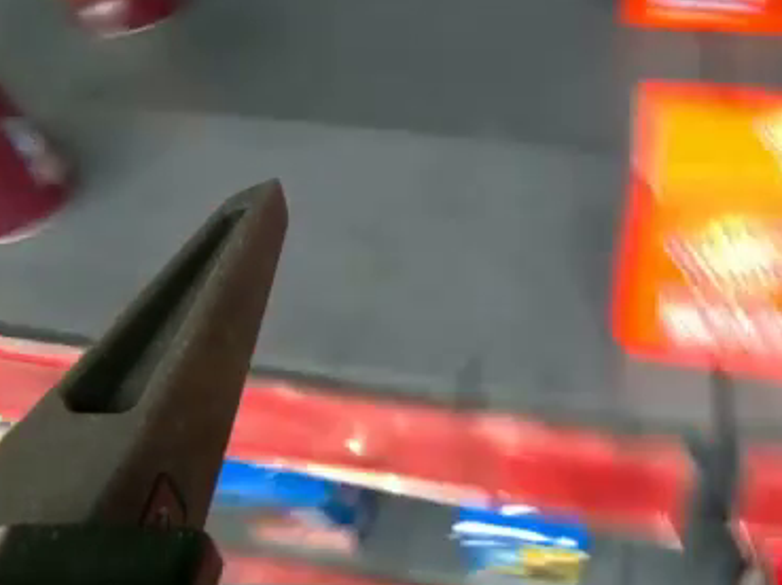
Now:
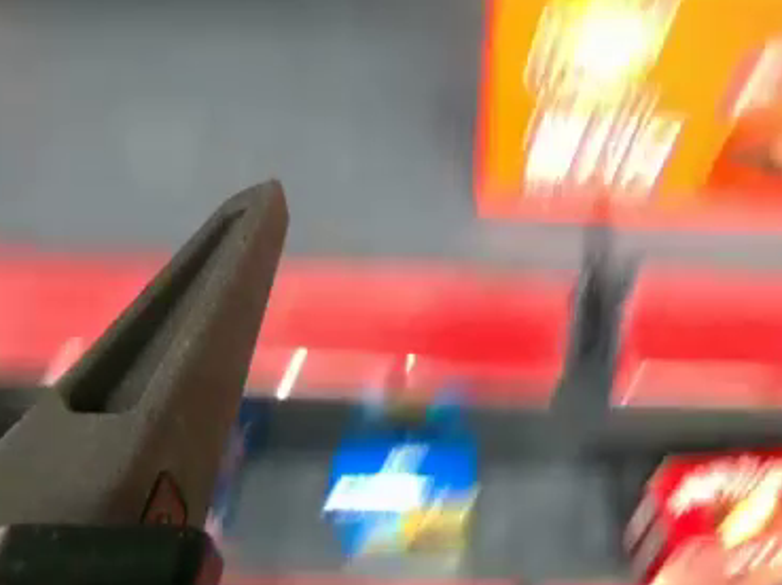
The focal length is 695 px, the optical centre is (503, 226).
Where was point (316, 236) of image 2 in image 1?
[465, 371]
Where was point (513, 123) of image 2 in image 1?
[654, 296]
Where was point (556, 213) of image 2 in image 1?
[694, 358]
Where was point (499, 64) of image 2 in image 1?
[643, 254]
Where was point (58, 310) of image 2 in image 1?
[249, 414]
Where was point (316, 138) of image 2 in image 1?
[468, 264]
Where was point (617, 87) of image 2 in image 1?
[759, 278]
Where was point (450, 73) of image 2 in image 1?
[594, 195]
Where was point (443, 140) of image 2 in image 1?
[585, 274]
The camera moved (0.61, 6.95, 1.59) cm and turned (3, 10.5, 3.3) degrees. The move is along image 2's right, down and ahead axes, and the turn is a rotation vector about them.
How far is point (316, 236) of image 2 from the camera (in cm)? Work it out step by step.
Same point in image 1: (465, 371)
Lens distortion: small
Corrected for the turn = (465, 371) rotated by (-3, -10.5, -3.3) degrees = (343, 420)
Shift in y = 420 − 236 = 184 px
Pixels from centre = 420 − 226 = 194 px
Depth = (focal length × move down − pixels from centre × move ahead) ÷ shift = (695 × 6.95 − 194 × 1.59) ÷ 184 = (4830.25 − 308.46) ÷ 184 = 4521.79 ÷ 184 = 24.6 cm
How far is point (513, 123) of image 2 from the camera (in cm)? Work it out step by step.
Same point in image 1: (654, 296)
Lens distortion: small
Corrected for the turn = (654, 296) rotated by (-3, -10.5, -3.3) degrees = (530, 326)
Shift in y = 326 − 123 = 203 px
Pixels from centre = 326 − 226 = 100 px
Depth = (focal length × move down − pixels from centre × move ahead) ÷ shift = (695 × 6.95 − 100 × 1.59) ÷ 203 = (4830.25 − 159) ÷ 203 = 4671.25 ÷ 203 = 23.0 cm
